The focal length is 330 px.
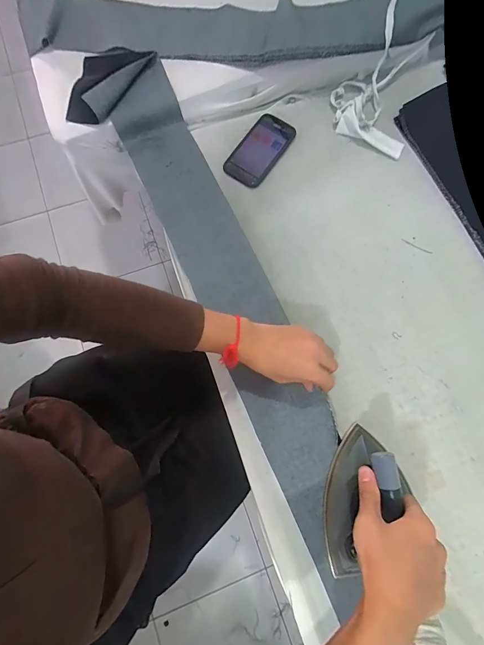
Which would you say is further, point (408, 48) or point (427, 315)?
point (408, 48)

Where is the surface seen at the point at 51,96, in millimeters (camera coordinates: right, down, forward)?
(-357, -425, 611)

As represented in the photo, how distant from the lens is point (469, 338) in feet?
1.786

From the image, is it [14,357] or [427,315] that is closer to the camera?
[427,315]

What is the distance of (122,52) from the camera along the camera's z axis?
0.614 metres

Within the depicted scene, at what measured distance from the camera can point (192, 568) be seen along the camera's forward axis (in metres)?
1.212

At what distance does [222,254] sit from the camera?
582 mm

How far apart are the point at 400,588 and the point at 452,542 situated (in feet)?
0.749

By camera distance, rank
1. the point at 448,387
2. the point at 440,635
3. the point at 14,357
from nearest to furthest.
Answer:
the point at 440,635, the point at 448,387, the point at 14,357

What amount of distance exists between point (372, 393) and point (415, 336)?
4.84 inches

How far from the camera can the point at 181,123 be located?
24.32 inches

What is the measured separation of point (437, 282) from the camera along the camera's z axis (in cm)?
57.0

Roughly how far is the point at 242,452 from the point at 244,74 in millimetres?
671

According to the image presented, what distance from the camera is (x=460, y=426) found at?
1.707 ft

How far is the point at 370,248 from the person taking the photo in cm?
58.3

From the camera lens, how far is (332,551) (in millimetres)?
469

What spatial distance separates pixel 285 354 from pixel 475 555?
0.416 m

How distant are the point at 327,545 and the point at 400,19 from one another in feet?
2.902

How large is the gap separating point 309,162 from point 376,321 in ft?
1.062

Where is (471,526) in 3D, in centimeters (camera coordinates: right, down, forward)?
(34.3, 30.3, 49.7)

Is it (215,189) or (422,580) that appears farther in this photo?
(215,189)

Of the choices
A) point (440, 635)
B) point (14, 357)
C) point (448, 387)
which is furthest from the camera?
point (14, 357)

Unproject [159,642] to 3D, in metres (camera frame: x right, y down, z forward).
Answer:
(-0.277, 1.077, 1.161)
